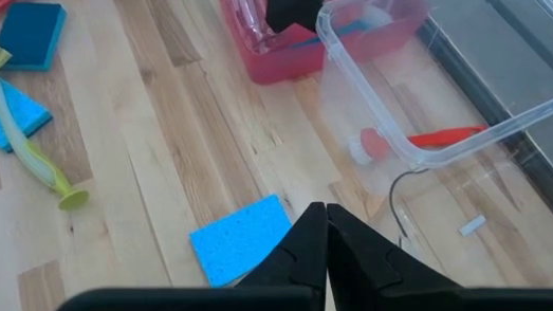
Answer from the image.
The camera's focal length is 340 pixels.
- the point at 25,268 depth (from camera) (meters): 0.356
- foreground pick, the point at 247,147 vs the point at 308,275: point at 308,275
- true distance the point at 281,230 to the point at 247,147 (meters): 0.111
